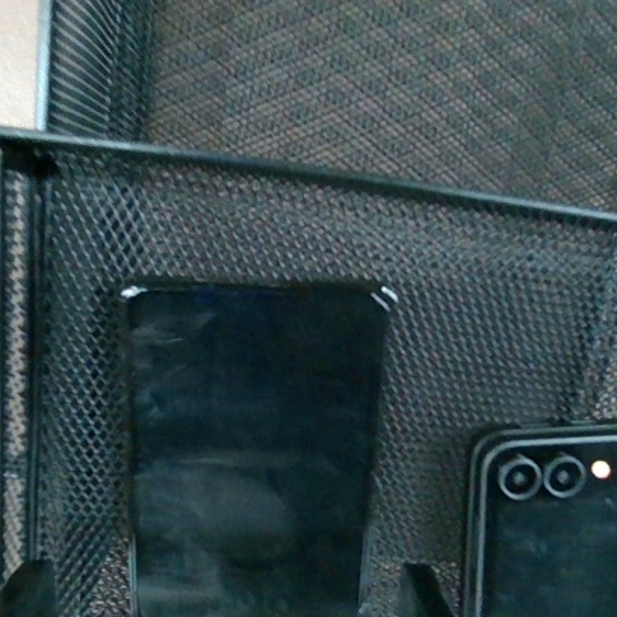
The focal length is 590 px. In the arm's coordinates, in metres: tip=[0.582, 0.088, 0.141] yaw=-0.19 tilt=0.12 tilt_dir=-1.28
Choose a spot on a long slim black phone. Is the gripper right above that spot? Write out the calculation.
Long slim black phone: at (254, 513)
Spot straight below the gripper: (233, 566)
Error right in the image ≈ 0.006 m
Error up in the image ≈ 0.016 m
Image right, in the arm's axes = (cos(yaw), sin(yaw)) = (cos(-0.19), sin(-0.19)) = (0.982, -0.189)
Image up, in the arm's axes = (-sin(yaw), cos(yaw)) = (0.189, 0.982)
Move = error right * image right + error up * image up = 0.006 * (0.982, -0.189) + 0.016 * (0.189, 0.982) = (0.009, 0.015) m
Goal = tip + move = (0.582, 0.088) + (0.009, 0.015) = (0.591, 0.103) m
Distance to move = sqrt(0.009^2 + 0.015^2) = 0.017 m
Lined up (within 0.02 m)? 0.017 < 0.02, so yes
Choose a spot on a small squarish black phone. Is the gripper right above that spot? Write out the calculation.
Small squarish black phone: at (595, 552)
Spot straight below the gripper: (233, 566)
Error right in the image ≈ 0.110 m
Error up in the image ≈ -0.001 m
Image right, in the arm's axes = (cos(yaw), sin(yaw)) = (cos(-0.19), sin(-0.19)) = (0.982, -0.189)
Image up, in the arm's axes = (-sin(yaw), cos(yaw)) = (0.189, 0.982)
Move = error right * image right + error up * image up = 0.110 * (0.982, -0.189) + (-0.001) * (0.189, 0.982) = (0.108, -0.022) m
Goal = tip + move = (0.582, 0.088) + (0.108, -0.022) = (0.690, 0.066) m
Distance to move = sqrt(0.108^2 + (-0.022)^2) = 0.110 m
Lined up (within 0.02 m)? 0.110 >= 0.02, so no
